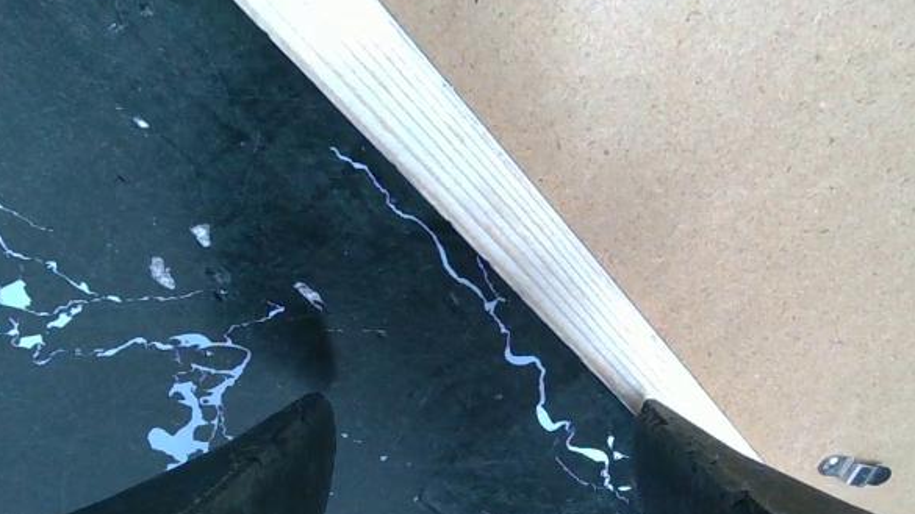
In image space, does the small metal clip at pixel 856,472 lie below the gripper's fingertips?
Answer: Yes.
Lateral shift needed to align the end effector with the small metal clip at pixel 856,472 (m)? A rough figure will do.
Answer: Right: 0.11 m.
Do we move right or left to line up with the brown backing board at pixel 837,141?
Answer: Right.
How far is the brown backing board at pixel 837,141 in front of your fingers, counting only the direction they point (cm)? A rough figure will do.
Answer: Around 4 cm.
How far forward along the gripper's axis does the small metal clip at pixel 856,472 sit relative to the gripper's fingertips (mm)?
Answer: Around 12 mm.
